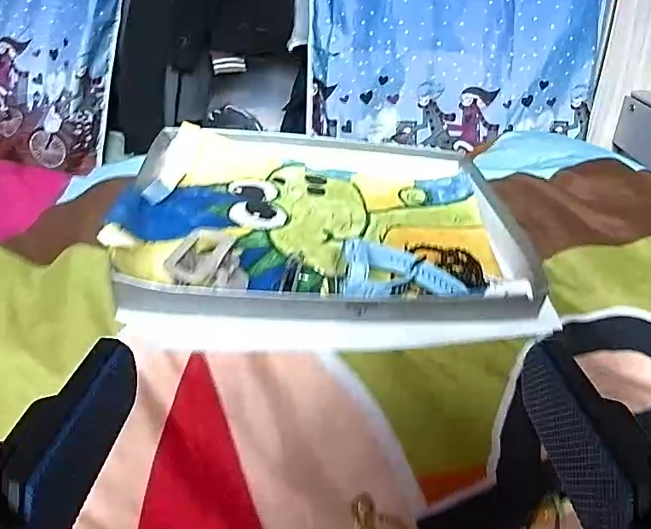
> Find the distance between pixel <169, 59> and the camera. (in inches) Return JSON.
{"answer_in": 39.4}
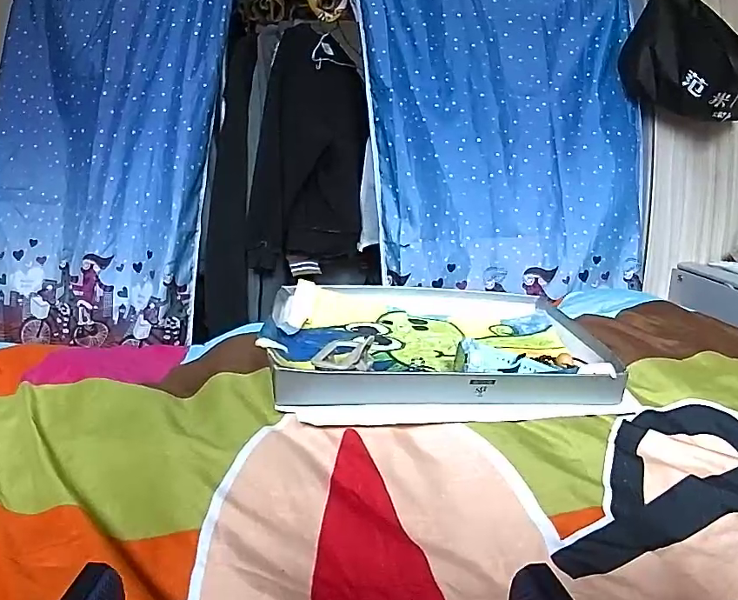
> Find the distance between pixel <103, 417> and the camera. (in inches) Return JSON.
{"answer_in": 17.5}
